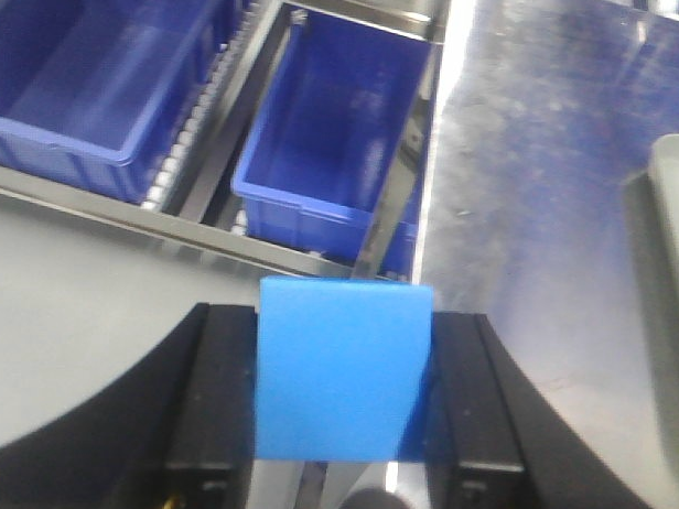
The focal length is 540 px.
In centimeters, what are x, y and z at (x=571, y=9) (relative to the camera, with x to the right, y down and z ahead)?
(21.0, -22.2, 49.7)

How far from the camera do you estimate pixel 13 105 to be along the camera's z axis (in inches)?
35.84

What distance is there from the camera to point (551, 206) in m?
0.37

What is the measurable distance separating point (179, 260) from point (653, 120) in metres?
0.79

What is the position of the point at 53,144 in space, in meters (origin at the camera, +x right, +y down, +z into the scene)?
(-0.406, -0.156, 0.766)

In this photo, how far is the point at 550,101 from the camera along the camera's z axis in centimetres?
42.3

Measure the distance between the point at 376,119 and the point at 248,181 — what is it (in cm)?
35.7

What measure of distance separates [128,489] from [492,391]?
0.06 meters

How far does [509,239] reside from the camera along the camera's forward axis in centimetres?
34.4

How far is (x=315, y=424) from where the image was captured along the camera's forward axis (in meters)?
0.11

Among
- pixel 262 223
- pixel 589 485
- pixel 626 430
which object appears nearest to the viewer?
pixel 589 485

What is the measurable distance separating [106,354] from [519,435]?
0.97 m

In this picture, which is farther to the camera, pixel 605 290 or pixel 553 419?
pixel 605 290

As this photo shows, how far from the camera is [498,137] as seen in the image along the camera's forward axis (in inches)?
15.37

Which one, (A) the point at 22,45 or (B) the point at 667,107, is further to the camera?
(A) the point at 22,45

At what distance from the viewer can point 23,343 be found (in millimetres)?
931

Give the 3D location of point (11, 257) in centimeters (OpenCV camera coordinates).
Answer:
(-58.7, 0.5, 97.4)

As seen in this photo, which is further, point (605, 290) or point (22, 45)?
point (22, 45)

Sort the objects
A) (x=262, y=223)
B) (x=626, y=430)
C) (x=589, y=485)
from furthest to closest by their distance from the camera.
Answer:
(x=262, y=223), (x=626, y=430), (x=589, y=485)

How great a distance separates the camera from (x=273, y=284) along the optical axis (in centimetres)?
10.2

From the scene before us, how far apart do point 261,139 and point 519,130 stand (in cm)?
46.4

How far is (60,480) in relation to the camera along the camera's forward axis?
6.1 centimetres

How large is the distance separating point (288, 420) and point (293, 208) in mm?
692
